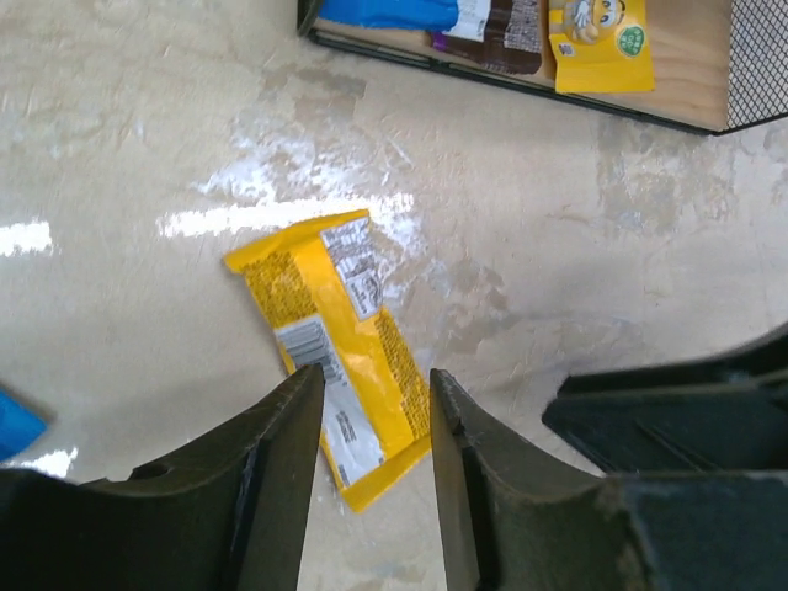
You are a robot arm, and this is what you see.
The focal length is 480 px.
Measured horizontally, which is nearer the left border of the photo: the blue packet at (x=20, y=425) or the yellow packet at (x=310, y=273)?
the blue packet
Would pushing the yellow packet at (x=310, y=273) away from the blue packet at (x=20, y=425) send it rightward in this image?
yes
